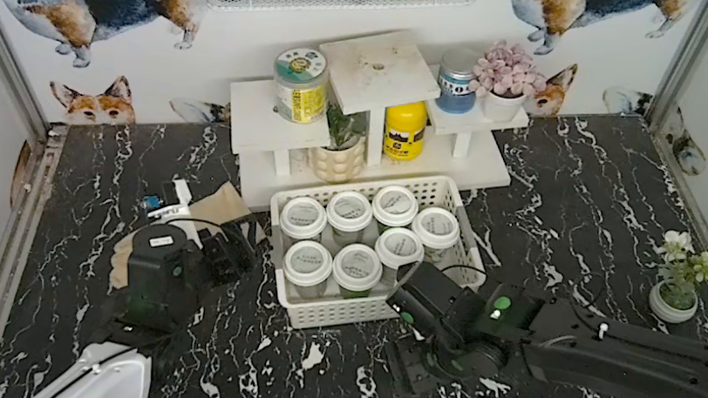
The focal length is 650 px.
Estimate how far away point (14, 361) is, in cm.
94.4
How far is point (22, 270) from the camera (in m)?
1.044
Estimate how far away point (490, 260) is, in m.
1.043
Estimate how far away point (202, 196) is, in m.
1.125
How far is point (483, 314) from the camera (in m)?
0.617
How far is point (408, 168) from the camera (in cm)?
114.5
